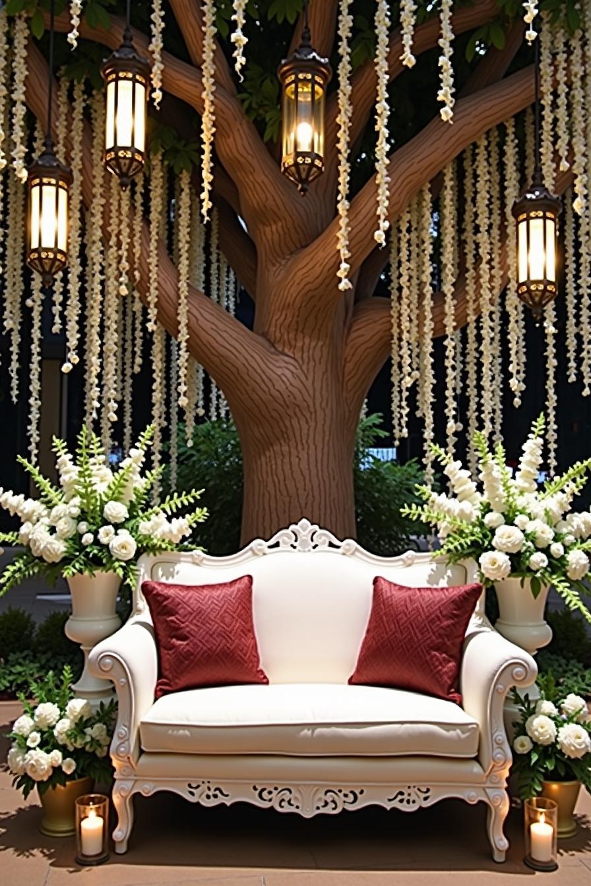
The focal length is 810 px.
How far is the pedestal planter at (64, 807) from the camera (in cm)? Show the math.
Edges: (69, 781), (68, 837)
Physical span ≈ 16.8 cm
Span in pixels = √((69 - 68)² + (837 - 781)²) = 56 px
Distance from the camera = focal length × physical span / span in pixels = 810 × 16.8 / 56 = 243.0 cm
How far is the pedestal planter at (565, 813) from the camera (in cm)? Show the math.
Edges: (561, 781), (561, 839)
Physical span ≈ 17.4 cm
Span in pixels = 839 - 781 = 58 px
Distance from the camera = focal length × physical span / span in pixels = 810 × 17.4 / 58 = 243.0 cm
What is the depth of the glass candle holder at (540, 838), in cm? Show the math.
Edges: (540, 797), (541, 871)
Physical span ≈ 20.6 cm
Span in pixels = √((541 - 540)² + (871 - 797)²) = 74 px
Distance from the camera = focal length × physical span / span in pixels = 810 × 20.6 / 74 = 225.5 cm
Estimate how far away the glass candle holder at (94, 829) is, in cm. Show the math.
Edges: (92, 794), (92, 865)
Physical span ≈ 19.6 cm
Span in pixels = 865 - 794 = 71 px
Distance from the camera = focal length × physical span / span in pixels = 810 × 19.6 / 71 = 223.6 cm
